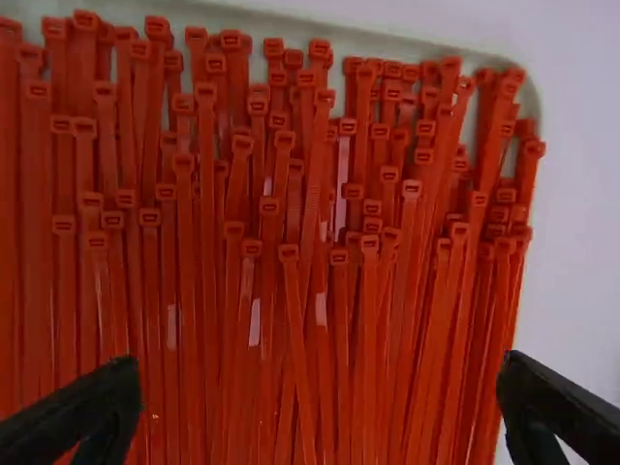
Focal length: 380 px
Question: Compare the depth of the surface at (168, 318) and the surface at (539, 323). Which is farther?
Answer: The surface at (539, 323).

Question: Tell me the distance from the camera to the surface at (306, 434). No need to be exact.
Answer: 19 cm.

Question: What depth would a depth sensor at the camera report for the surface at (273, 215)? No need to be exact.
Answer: 17 cm.

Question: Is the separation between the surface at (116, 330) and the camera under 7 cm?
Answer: No.

